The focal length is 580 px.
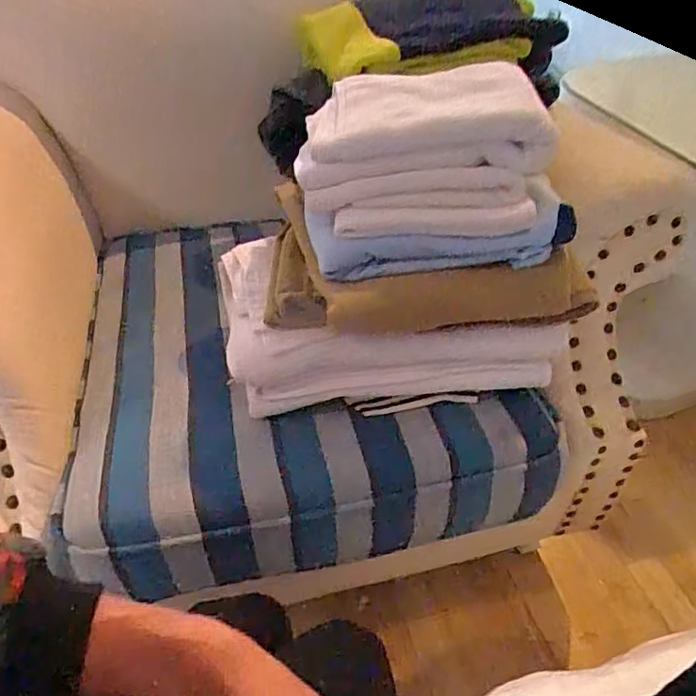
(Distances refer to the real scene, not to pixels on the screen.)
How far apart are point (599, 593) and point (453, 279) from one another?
70.7 centimetres

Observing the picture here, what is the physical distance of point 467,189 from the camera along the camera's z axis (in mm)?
592

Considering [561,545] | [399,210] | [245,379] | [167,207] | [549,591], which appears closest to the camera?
[399,210]

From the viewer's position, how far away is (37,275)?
3.470 ft

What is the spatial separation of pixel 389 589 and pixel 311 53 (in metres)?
0.893

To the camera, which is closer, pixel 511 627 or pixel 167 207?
pixel 511 627

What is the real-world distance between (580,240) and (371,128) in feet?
0.961

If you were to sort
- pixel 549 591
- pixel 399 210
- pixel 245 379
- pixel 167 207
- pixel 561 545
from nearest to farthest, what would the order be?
pixel 399 210
pixel 245 379
pixel 549 591
pixel 561 545
pixel 167 207

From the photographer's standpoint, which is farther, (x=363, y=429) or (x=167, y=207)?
(x=167, y=207)

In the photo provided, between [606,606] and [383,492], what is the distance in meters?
0.601

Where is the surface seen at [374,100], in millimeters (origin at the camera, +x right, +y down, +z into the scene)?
(28, -262, 616)

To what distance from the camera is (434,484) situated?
2.161ft

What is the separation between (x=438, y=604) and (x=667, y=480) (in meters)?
0.485

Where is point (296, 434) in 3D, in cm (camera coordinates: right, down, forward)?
(-6.0, 10.0, 68.0)

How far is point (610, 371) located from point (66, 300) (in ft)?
2.991

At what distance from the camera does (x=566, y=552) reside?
1.030m

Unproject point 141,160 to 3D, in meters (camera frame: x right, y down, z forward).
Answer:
(-0.426, -0.387, 1.204)

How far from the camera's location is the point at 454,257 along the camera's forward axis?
608 mm

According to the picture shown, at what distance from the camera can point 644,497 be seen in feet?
3.571

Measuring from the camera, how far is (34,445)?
65.7 centimetres

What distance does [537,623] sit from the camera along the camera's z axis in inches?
36.35

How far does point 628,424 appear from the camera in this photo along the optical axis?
0.748 meters

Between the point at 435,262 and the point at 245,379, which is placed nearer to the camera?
the point at 435,262
